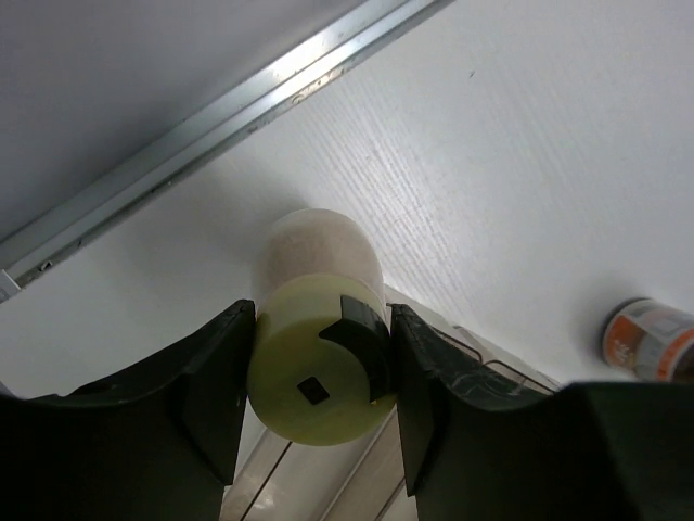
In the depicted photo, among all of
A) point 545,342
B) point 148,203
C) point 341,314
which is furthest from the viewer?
point 545,342

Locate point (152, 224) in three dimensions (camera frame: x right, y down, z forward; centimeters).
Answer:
(-12.1, -2.6, 27.5)

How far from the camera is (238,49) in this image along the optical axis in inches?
10.04

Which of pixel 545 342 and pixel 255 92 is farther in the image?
pixel 545 342

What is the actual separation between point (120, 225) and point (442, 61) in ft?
0.767

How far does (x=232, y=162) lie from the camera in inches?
10.73

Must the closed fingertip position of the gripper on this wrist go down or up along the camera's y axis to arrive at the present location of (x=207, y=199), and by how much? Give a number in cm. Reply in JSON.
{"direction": "up", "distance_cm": 5.9}

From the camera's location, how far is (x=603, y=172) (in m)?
0.303

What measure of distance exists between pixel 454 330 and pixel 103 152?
0.267 m

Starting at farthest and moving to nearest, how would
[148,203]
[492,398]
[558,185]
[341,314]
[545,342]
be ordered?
[545,342] > [558,185] > [148,203] > [341,314] > [492,398]

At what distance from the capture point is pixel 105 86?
0.812ft

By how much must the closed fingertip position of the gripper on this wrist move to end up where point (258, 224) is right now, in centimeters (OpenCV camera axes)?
(-4.8, -4.4, 13.3)

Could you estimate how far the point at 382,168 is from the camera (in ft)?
0.933

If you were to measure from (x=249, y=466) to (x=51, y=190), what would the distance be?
23.7 centimetres

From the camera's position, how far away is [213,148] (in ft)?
0.923

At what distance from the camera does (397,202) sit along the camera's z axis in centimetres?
29.0

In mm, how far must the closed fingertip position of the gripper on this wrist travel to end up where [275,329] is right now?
32

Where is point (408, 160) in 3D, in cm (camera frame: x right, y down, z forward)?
(4.6, -7.0, 28.5)

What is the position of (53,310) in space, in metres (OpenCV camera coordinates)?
(-0.189, 0.031, 0.279)

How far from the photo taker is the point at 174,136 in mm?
285

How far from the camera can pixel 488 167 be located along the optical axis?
293mm

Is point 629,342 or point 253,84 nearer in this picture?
point 253,84

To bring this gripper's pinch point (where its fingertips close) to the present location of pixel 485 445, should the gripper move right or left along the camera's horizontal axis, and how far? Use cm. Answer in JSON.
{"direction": "right", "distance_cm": 2.5}

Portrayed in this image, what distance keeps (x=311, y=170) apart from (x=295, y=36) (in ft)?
0.282

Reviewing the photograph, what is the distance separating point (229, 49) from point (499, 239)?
217mm

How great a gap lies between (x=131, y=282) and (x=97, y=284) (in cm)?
2.2

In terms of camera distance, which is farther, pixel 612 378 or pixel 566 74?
pixel 612 378
